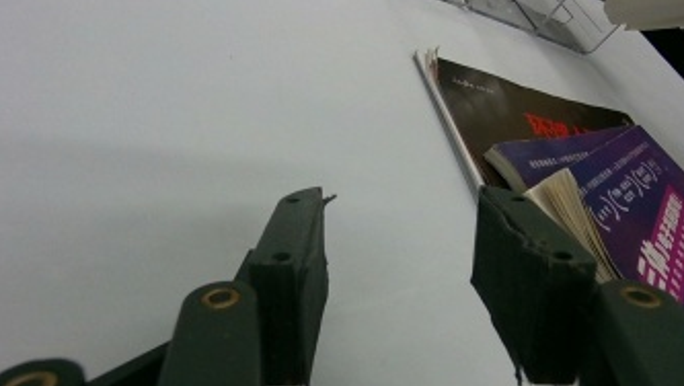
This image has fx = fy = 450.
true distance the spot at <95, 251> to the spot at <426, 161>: 136 millimeters
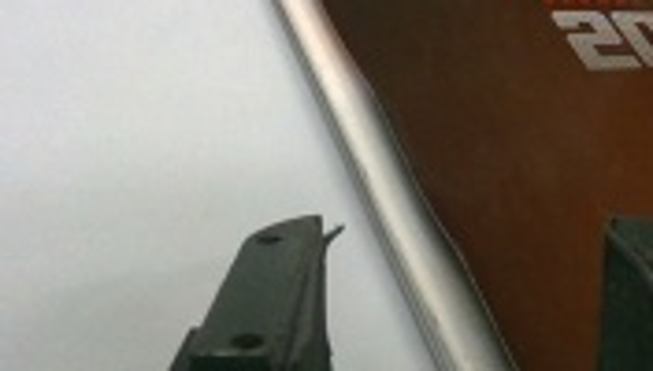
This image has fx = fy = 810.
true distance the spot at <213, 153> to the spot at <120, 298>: 38 millimeters
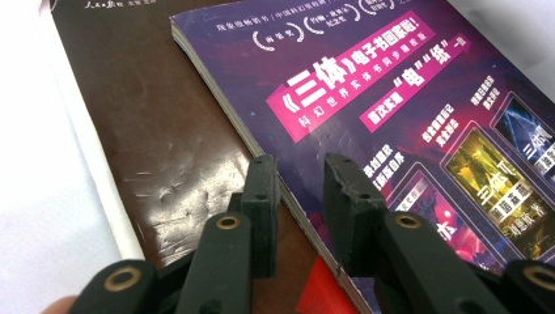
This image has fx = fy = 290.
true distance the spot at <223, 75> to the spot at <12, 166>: 89 millimeters
